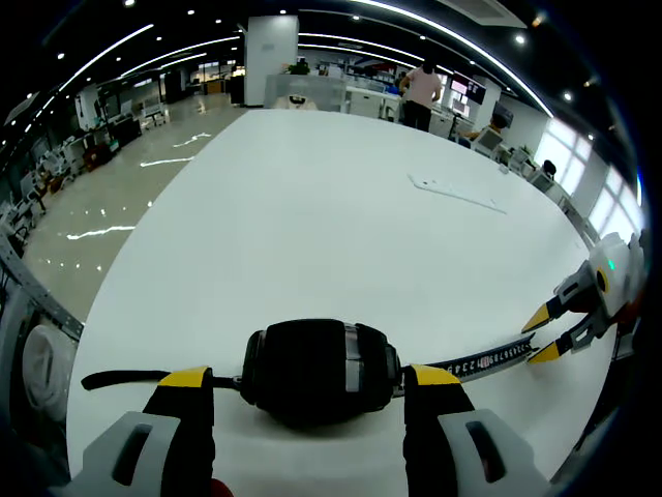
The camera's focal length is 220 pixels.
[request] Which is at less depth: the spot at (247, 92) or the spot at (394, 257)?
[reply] I'd say the spot at (394, 257).
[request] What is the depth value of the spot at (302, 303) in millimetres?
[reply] Close to 193 mm.
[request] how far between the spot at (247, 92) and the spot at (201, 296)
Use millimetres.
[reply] That's roughly 5444 mm.
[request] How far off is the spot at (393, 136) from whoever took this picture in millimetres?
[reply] Approximately 588 mm.
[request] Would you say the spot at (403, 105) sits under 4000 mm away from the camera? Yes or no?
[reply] yes
